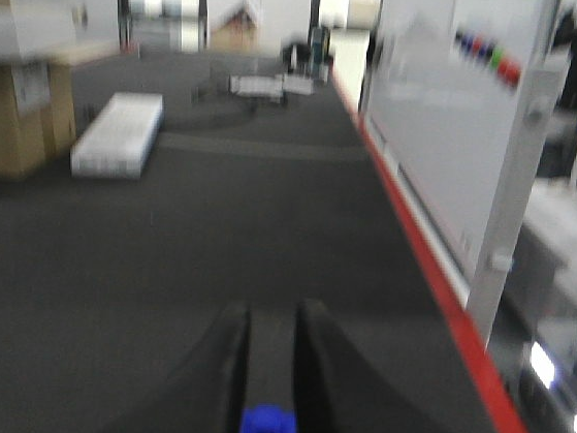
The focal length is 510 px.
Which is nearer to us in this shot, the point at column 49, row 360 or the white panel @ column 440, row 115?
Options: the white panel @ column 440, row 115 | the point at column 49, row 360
the point at column 49, row 360
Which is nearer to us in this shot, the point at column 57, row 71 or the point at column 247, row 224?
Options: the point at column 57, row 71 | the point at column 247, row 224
the point at column 247, row 224
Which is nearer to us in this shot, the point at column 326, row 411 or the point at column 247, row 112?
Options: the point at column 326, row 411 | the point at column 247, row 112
the point at column 326, row 411
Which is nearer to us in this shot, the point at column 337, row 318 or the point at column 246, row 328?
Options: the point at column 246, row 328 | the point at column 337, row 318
the point at column 246, row 328
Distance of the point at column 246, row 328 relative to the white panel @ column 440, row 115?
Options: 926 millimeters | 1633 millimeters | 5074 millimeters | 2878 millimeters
926 millimeters
